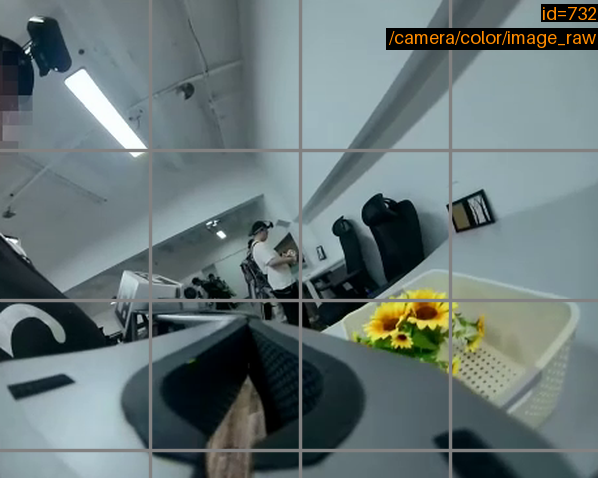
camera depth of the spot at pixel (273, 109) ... 1.56 metres
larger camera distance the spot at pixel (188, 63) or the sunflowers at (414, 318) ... the spot at pixel (188, 63)
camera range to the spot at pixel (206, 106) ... 1.88 metres
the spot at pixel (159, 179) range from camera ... 2.44 metres
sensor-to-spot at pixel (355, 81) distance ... 0.78 metres
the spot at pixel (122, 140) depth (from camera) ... 1.20 metres
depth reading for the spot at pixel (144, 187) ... 2.36 metres
